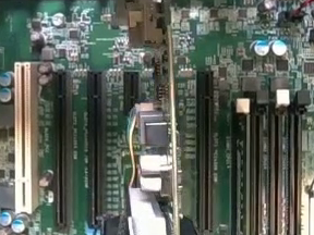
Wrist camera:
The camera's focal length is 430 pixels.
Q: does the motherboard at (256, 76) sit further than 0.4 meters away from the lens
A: no
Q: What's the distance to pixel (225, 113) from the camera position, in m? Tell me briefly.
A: The depth is 0.249 meters.
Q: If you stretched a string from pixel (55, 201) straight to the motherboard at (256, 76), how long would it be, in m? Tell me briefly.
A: Approximately 0.137 meters.
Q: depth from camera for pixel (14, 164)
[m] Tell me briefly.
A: Pixel (14, 164) sits about 0.256 meters away.
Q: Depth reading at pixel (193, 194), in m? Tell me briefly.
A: 0.254 meters.
